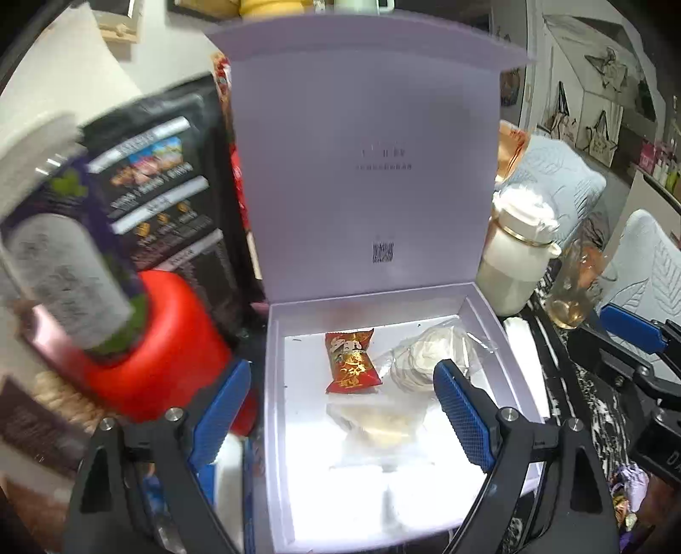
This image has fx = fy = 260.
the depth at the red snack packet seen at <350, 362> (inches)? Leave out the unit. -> 9.1
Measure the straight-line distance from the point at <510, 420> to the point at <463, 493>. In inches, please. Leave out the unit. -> 6.9
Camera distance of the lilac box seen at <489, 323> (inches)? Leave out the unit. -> 9.3
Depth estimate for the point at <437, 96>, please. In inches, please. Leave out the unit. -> 6.0
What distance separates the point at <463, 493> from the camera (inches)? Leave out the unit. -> 6.2
